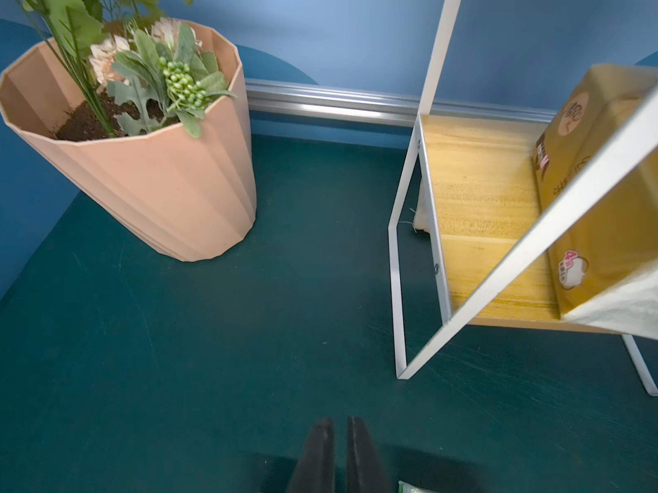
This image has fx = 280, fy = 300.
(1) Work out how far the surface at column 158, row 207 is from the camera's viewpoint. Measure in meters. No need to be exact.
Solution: Approximately 0.26 meters.
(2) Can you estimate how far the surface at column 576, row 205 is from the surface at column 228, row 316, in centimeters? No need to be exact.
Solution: Straight line: 31 centimeters.
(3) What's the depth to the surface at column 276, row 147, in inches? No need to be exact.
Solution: 18 inches, roughly.
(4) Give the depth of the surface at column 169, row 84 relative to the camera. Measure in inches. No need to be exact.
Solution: I'd estimate 8 inches.
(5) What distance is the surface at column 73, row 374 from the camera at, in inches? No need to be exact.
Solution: That's 11 inches.
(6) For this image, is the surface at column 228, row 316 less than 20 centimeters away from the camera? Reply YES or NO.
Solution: NO
